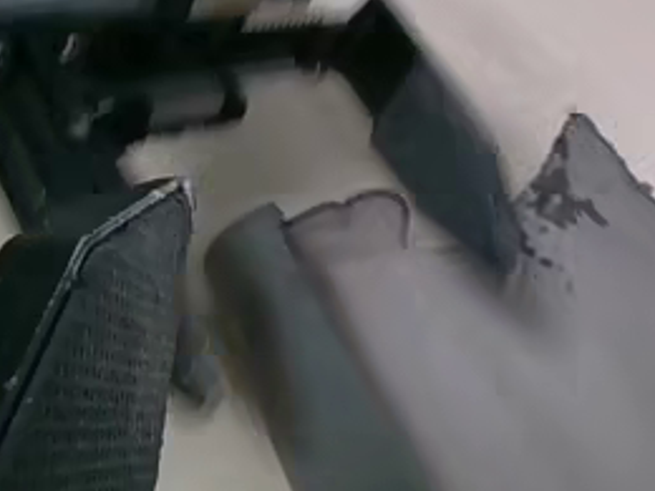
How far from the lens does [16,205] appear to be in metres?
0.193

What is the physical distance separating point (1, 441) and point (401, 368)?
0.196m

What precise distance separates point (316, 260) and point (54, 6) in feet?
0.345

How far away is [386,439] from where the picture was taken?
23.8 cm

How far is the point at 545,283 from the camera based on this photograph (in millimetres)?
281

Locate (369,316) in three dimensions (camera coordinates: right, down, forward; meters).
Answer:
(0.011, 0.018, 0.266)

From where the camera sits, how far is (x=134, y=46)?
0.218 meters

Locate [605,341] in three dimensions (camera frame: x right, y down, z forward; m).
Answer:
(0.076, 0.026, 0.269)

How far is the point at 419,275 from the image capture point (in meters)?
0.277

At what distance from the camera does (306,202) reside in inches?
11.66

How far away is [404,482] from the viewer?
0.755ft

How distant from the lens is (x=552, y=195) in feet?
1.014

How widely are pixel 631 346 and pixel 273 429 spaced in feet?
0.332

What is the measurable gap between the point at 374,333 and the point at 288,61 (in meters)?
0.074

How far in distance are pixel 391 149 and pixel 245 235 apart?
0.164 ft

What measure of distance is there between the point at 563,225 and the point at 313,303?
3.42 inches

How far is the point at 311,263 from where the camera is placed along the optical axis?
0.275m

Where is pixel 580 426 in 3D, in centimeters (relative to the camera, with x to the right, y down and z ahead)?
(6.3, 4.5, 24.8)
